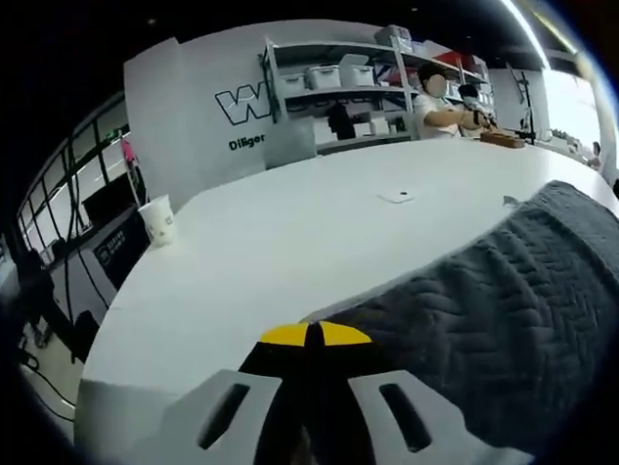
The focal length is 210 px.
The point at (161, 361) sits 10.6 cm from the camera.
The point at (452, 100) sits 205.8 cm from the camera.
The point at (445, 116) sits 94.6 cm from the camera.
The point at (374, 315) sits 11.9 cm from the camera.
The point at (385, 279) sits 14.9 cm from the camera.
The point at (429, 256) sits 15.7 cm from the camera.
